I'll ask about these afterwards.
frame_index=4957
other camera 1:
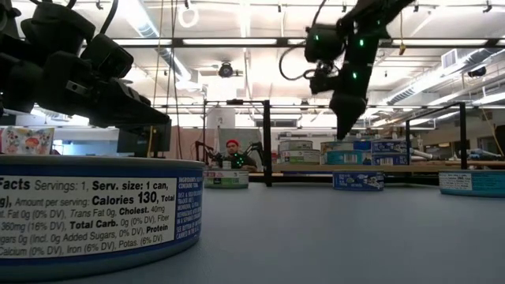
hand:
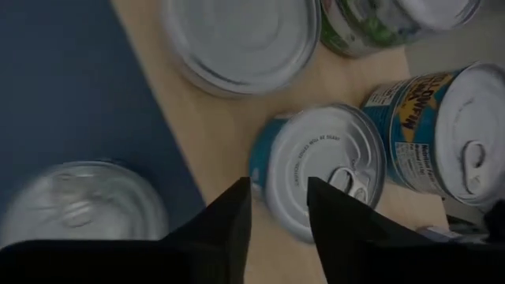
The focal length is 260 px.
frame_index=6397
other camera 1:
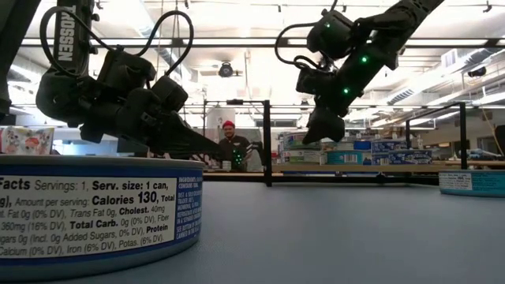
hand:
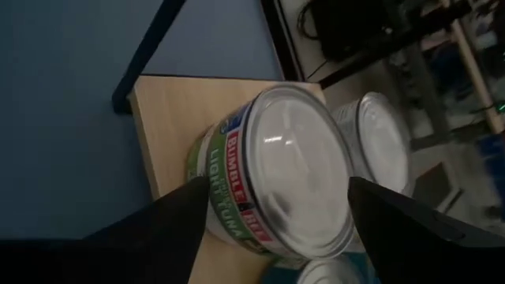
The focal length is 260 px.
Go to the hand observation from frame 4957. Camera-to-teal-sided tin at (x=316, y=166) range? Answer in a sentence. The depth of the teal-sided tin at (x=316, y=166) is 0.143 m.
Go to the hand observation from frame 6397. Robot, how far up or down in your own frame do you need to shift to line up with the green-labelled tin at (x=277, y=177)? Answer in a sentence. Seen from the wrist camera, the green-labelled tin at (x=277, y=177) sits off the gripper axis vertically, at 0.003 m up.
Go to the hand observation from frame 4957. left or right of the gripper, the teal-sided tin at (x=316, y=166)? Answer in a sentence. With the gripper as reference, the teal-sided tin at (x=316, y=166) sits to the right.
